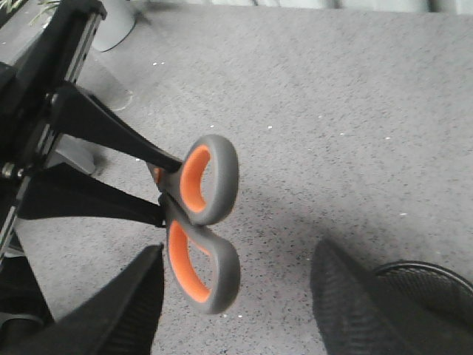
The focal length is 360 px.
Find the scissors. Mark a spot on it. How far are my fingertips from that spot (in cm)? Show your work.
Where the fingertips would meet: pixel (241, 268), depth ≈ 11.7 cm
Scissors: pixel (189, 212), depth ≈ 16.6 cm
Ahead = object depth − fingertip depth = 16.6 − 11.7 = 4.9 cm
Right of the fingertips ≈ -2.3 cm
Down from the fingertips ≈ -1.2 cm
Straight-line distance = √(ahead² + right² + down²) = √(4.9² + (-2.3)² + (-1.2)²) = 5.5 cm
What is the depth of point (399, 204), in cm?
35.4
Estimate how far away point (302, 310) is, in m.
0.344
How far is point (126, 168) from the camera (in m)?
0.631
